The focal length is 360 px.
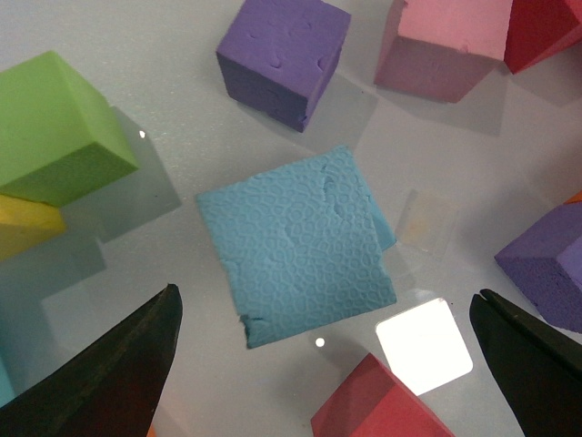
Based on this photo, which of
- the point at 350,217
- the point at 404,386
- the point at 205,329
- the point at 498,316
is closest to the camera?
the point at 498,316

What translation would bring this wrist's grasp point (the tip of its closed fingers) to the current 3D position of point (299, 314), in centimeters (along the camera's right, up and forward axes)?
(-0.6, -1.1, 2.7)

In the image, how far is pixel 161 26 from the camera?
0.27 m

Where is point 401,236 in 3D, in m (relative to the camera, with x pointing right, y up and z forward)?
(0.077, -0.009, 0.251)

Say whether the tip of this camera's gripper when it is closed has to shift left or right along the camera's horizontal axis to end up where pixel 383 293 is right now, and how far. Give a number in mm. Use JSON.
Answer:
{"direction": "right", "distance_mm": 24}

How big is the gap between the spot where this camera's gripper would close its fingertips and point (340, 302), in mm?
30

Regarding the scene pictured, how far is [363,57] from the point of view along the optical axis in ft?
0.88

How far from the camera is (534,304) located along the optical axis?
24.3cm

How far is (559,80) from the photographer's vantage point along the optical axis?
0.27 metres

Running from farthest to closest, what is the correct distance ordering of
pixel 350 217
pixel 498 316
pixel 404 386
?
1. pixel 404 386
2. pixel 350 217
3. pixel 498 316

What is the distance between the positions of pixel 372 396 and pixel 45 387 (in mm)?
164

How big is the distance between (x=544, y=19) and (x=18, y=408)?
1.004ft

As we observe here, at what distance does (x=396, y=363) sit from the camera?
0.24m

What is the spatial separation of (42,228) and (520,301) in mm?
315

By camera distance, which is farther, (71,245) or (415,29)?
(71,245)

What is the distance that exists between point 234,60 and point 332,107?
8.8 centimetres

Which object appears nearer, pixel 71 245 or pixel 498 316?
pixel 498 316

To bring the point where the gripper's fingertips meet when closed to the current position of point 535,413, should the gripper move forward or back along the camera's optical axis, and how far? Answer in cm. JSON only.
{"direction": "back", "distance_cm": 2.3}

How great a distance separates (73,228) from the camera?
0.25m

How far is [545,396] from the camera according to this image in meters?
0.08

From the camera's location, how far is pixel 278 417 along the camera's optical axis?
0.23 m

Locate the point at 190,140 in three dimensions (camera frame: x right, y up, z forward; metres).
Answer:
(-0.071, 0.059, 0.257)

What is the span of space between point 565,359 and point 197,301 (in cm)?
20.9

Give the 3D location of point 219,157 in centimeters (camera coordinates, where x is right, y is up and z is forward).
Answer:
(-5.0, 4.7, 25.6)

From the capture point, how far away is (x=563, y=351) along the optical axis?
0.07m

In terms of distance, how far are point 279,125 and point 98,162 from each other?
12.1cm

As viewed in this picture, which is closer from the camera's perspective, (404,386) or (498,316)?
(498,316)
